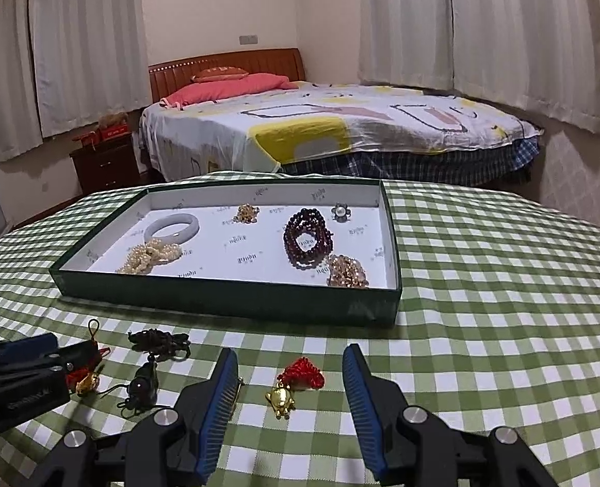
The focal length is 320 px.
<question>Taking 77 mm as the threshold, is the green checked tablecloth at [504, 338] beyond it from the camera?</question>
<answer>yes</answer>
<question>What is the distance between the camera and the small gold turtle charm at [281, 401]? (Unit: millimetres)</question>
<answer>161</answer>
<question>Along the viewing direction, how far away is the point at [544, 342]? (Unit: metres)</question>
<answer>0.181</answer>
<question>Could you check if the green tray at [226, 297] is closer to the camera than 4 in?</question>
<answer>no</answer>
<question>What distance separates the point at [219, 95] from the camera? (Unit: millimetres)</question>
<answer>1909</answer>
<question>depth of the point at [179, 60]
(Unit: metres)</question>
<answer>2.114</answer>
